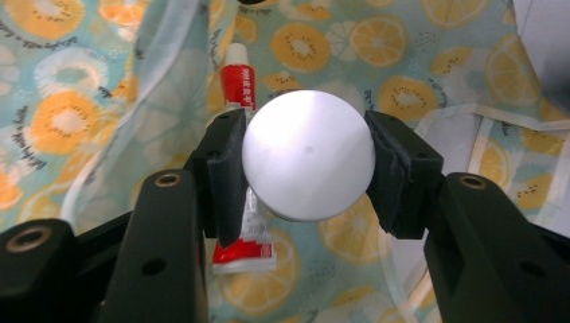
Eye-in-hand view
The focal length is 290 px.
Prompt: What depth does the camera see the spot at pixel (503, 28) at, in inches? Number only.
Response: 7.9

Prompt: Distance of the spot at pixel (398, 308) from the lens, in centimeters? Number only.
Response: 14.9

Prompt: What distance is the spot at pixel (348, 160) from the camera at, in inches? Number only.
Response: 3.1

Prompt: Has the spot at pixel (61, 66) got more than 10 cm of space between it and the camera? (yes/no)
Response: yes

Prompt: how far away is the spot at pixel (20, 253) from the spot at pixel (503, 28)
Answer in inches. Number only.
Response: 10.7

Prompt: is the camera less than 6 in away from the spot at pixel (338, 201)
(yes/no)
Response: yes

